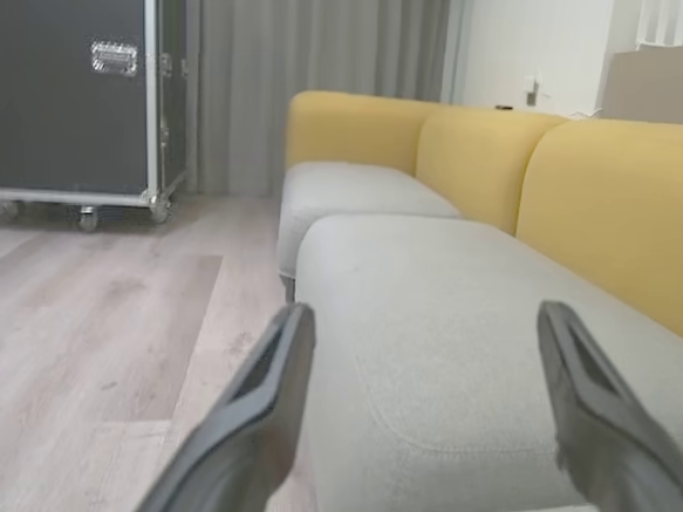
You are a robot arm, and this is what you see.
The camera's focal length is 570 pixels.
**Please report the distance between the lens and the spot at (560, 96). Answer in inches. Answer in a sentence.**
In camera coordinates, the spot at (560, 96) has a depth of 79.2 in.

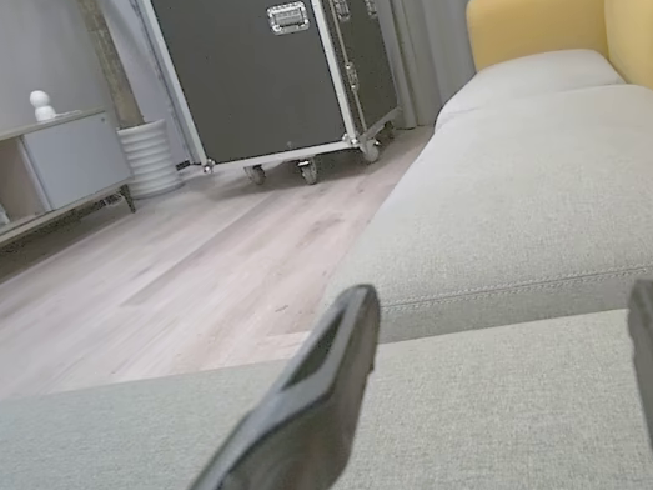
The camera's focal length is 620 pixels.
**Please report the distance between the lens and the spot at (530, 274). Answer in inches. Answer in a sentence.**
In camera coordinates, the spot at (530, 274) has a depth of 22.9 in.

